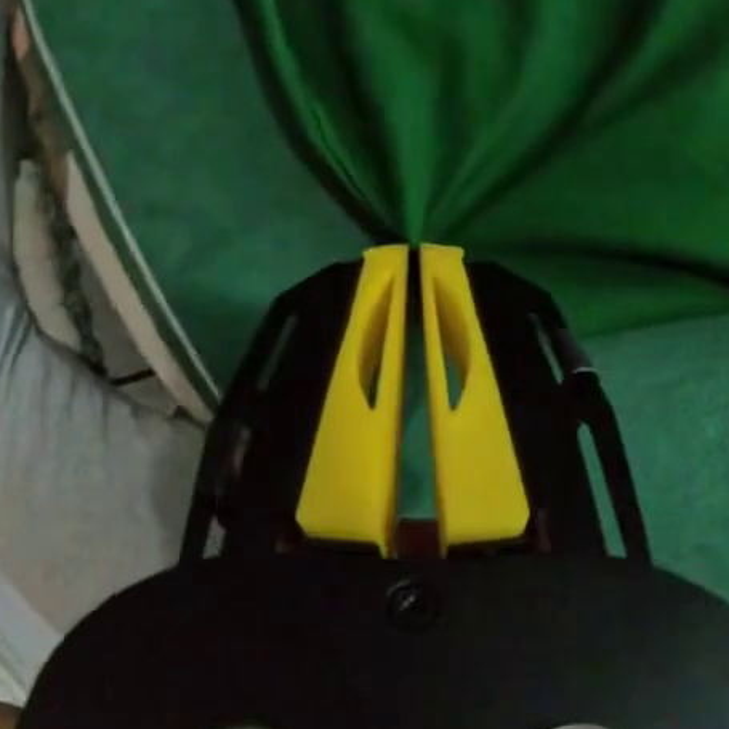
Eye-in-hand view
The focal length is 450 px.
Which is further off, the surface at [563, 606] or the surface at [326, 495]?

The surface at [326, 495]

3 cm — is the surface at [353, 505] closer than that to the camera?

No

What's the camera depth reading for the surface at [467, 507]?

Approx. 7 cm

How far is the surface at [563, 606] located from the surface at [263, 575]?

Approx. 4 cm

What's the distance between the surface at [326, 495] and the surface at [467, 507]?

Approx. 2 cm

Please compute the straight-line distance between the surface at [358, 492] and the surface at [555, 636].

Approx. 4 cm

